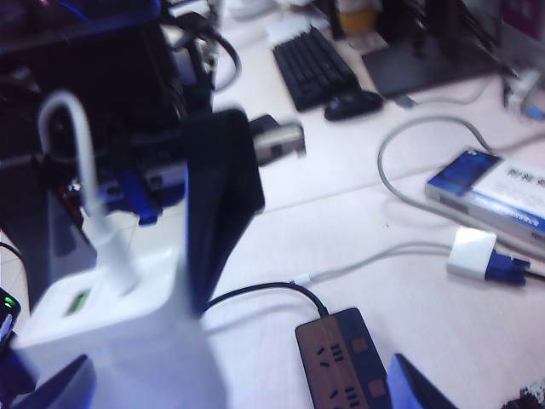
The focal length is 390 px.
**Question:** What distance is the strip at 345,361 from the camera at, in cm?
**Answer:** 36.2

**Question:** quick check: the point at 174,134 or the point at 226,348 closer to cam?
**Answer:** point at 174,134

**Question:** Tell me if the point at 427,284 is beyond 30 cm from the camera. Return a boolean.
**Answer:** true

